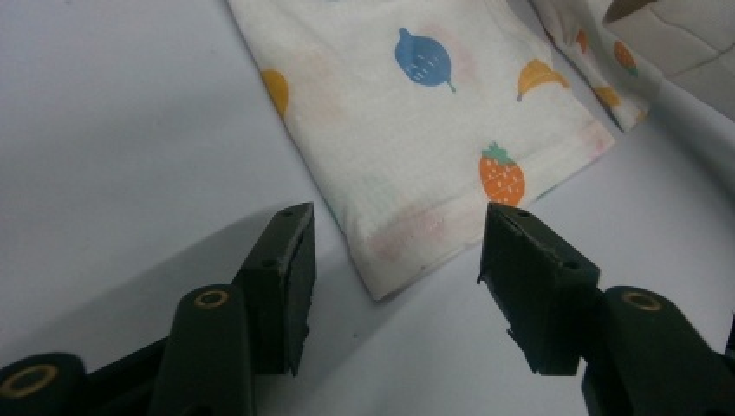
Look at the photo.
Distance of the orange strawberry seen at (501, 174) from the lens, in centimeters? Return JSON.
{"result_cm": 15.6}
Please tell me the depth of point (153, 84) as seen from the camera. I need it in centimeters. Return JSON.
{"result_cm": 11.0}
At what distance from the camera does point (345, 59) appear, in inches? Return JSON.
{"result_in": 5.6}
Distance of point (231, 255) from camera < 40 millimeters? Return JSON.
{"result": false}
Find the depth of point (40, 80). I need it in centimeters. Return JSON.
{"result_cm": 9.8}
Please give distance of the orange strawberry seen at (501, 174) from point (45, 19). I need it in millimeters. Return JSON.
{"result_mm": 159}
